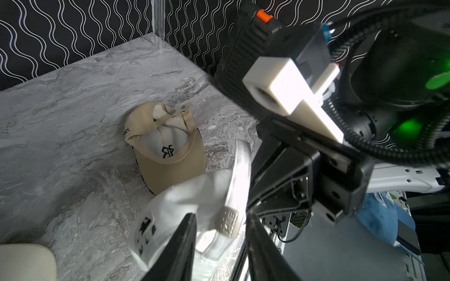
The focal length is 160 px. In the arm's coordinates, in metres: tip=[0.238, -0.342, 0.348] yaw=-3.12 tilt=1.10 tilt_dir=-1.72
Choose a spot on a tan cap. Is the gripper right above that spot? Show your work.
Tan cap: at (163, 138)
Going straight down, the gripper lands at: (174, 242)
Gap right in the image ≈ -0.071 m
Gap up in the image ≈ 0.237 m
Image right, in the arm's axes = (cos(yaw), sin(yaw)) = (cos(-3.12), sin(-3.12)) = (-1.000, -0.022)
Image up, in the arm's axes = (-sin(yaw), cos(yaw)) = (0.022, -1.000)
Move = gap right × image right + gap up × image up = -0.071 × (-1.000, -0.022) + 0.237 × (0.022, -1.000) = (0.076, -0.235) m
Target = tip + move = (0.238, -0.342) + (0.076, -0.235) = (0.314, -0.577) m
Distance to move = √(0.076² + (-0.235)²) = 0.247 m
Lined up (within 0.02 m)? 0.247 ≥ 0.02, so no
